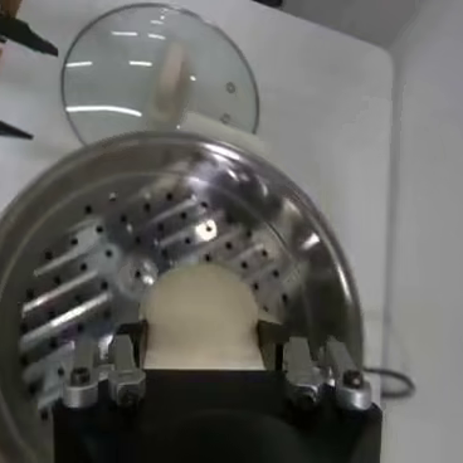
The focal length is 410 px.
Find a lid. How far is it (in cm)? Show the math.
Location: (130, 92)
Opposite edges: (62, 77), (246, 64)
Size in pixels = √((246 − 62)² + (77 − 64)²) = 184 px
Actual size ≈ 26.9 cm
Depth = focal length × actual size ÷ size in pixels = 410 × 26.9 ÷ 184 = 59.9 cm
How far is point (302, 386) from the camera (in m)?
0.145
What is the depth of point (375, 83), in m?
0.665
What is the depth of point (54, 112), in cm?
54.4
